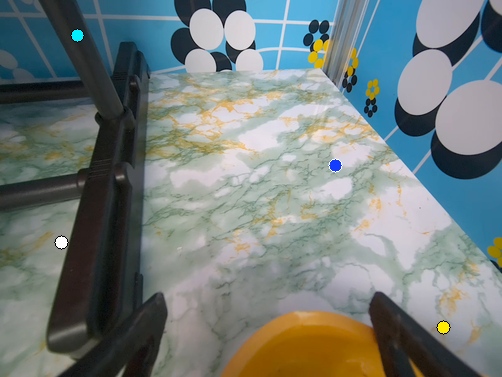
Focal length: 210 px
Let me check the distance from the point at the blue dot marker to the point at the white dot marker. 27.8 cm
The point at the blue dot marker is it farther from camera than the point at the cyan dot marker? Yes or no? Yes
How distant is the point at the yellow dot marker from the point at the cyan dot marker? 35.4 cm
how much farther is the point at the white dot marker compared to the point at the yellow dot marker 2.5 cm
